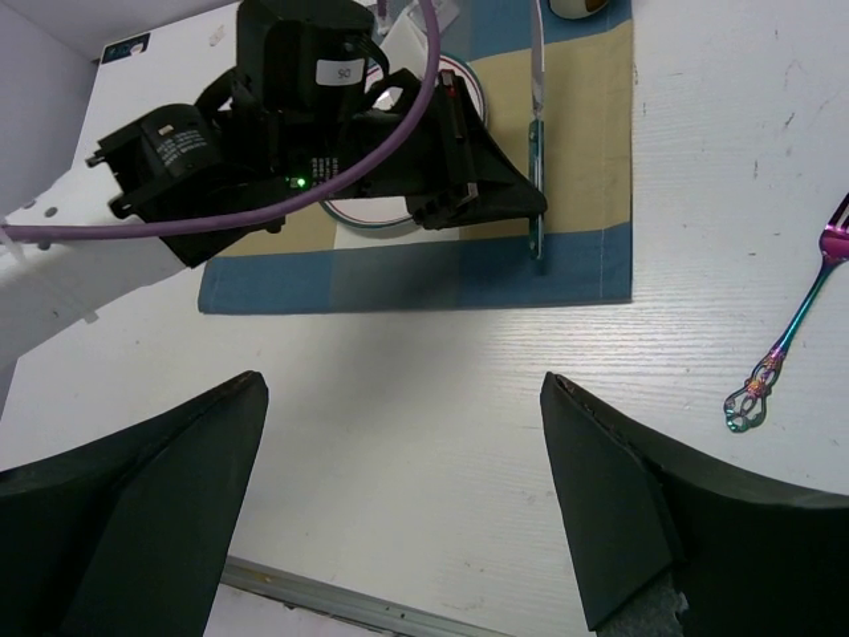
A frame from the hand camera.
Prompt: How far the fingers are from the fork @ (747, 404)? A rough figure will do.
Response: about 31 cm

